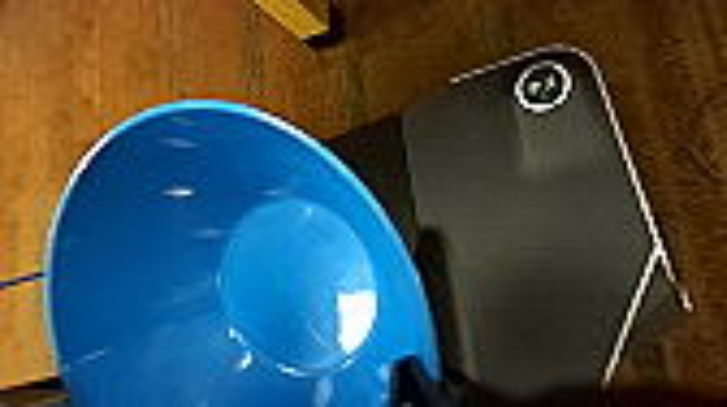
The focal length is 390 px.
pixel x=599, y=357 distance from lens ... 359 mm
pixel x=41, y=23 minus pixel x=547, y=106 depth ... 1204 mm
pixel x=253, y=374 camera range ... 186 mm
